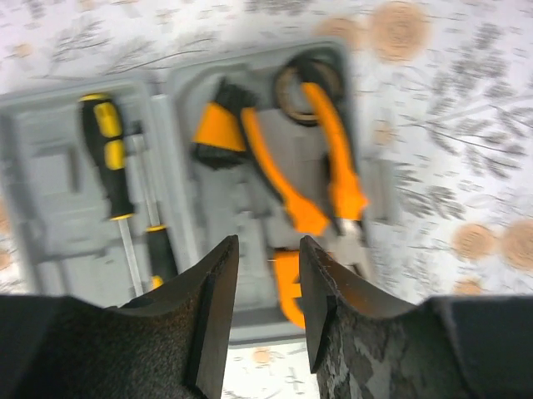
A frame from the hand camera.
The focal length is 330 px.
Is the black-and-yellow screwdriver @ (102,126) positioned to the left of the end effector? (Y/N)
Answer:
Y
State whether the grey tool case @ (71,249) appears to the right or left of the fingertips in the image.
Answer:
Left
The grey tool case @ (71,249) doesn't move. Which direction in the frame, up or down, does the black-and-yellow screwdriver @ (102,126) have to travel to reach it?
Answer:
Down
